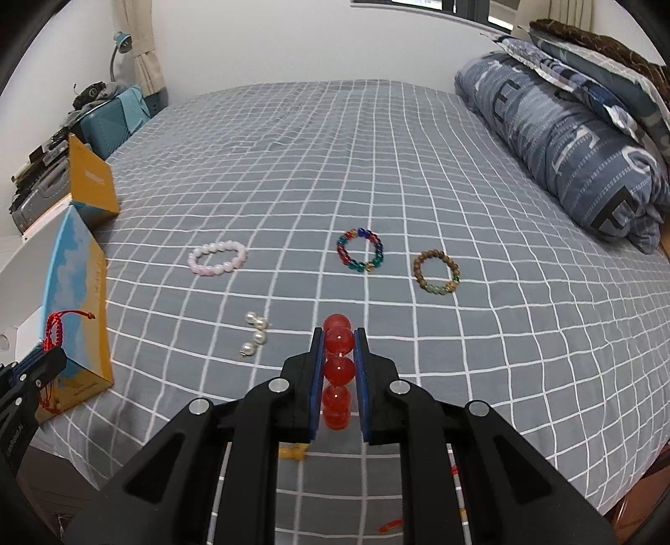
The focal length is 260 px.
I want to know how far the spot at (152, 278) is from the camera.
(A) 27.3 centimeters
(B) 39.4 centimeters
A
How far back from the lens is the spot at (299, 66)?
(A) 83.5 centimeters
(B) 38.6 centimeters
A
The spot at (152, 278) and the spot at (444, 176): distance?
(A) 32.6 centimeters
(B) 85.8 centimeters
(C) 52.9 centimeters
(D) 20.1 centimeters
C
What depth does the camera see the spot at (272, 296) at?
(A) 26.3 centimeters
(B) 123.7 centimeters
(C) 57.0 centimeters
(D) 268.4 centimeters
A
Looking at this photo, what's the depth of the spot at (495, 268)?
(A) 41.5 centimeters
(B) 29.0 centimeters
B
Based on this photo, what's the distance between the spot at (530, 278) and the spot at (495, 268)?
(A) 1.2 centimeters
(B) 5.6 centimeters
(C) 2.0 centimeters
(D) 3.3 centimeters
B
